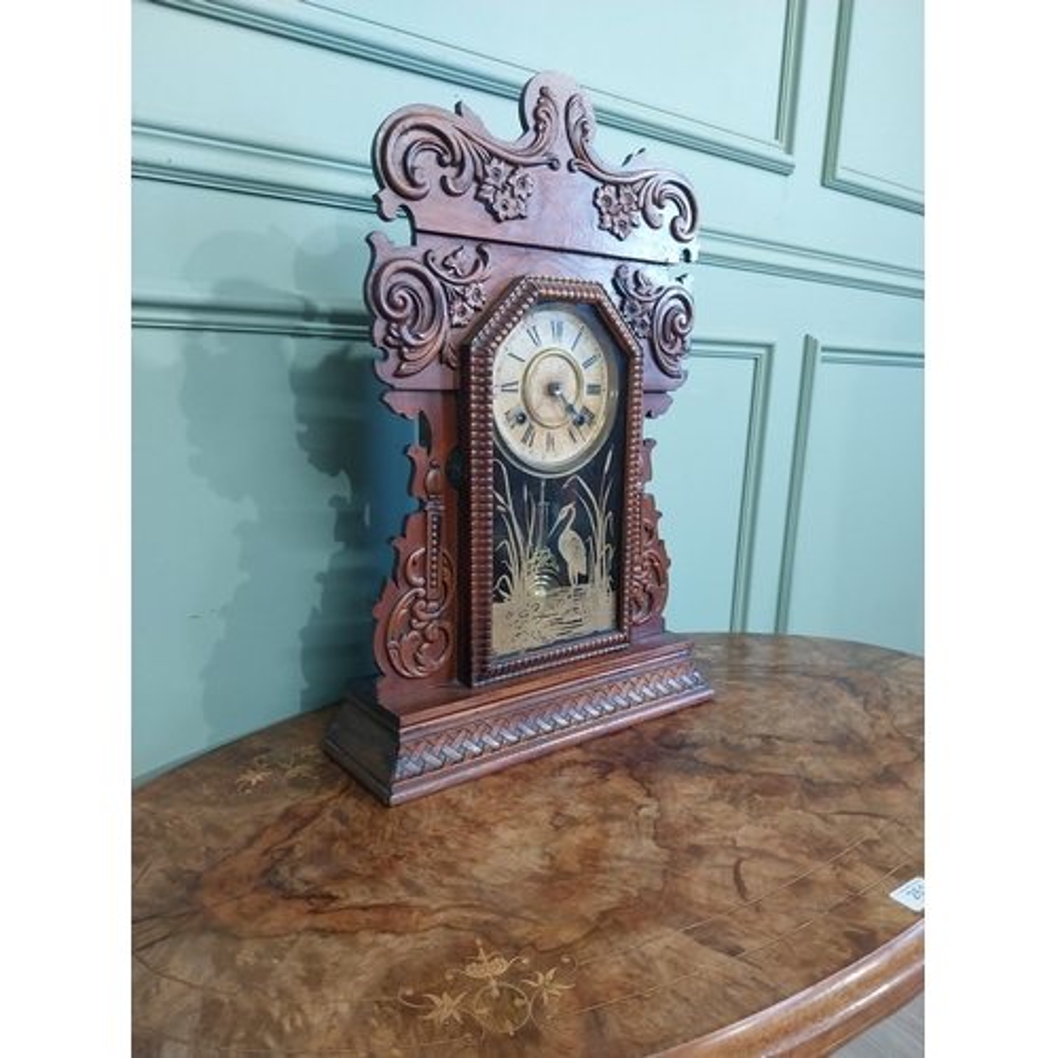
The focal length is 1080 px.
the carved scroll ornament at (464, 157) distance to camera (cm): 80.1
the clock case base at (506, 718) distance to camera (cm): 85.1
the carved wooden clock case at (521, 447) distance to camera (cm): 85.5
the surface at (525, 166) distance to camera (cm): 83.7
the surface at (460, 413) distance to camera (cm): 83.0
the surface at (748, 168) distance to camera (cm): 125.2
